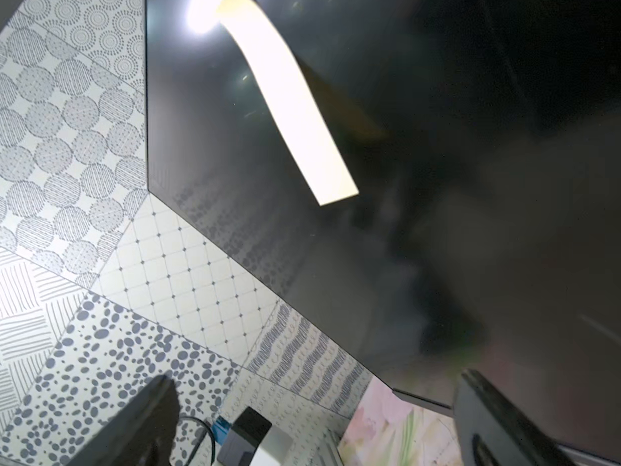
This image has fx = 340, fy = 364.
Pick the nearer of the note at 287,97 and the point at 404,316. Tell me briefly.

The note at 287,97.

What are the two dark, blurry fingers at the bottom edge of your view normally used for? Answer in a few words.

gripping objects

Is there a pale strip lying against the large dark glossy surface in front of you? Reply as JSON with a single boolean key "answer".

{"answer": true}

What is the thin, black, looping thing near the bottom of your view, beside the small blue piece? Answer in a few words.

a cable

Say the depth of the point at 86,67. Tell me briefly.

Estimated at 62.0 centimetres.

